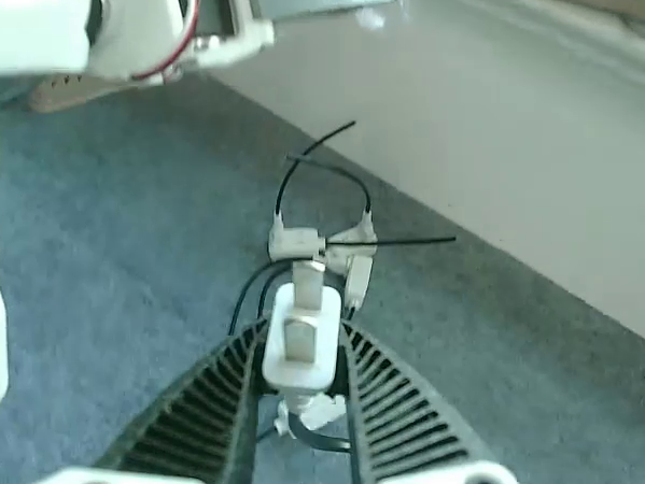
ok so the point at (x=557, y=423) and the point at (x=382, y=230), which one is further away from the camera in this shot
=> The point at (x=382, y=230) is farther.
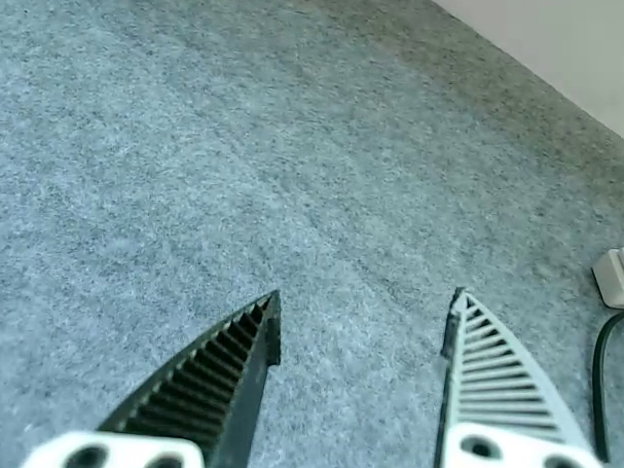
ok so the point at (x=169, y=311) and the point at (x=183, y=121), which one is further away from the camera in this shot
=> The point at (x=183, y=121) is farther.
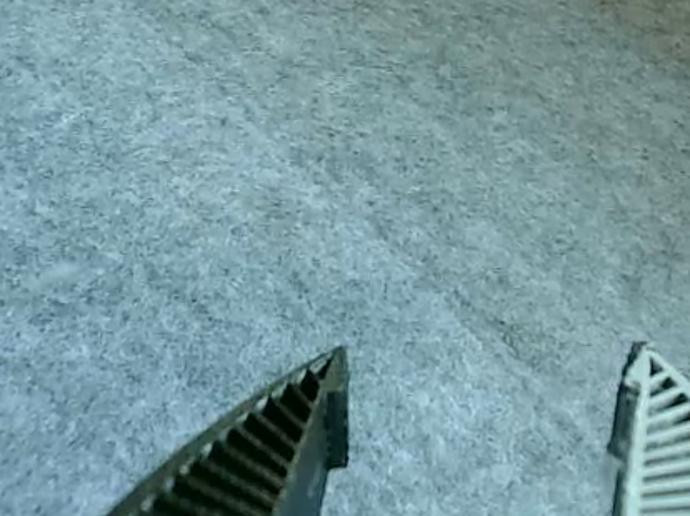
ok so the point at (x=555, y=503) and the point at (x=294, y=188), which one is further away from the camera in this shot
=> The point at (x=294, y=188) is farther.
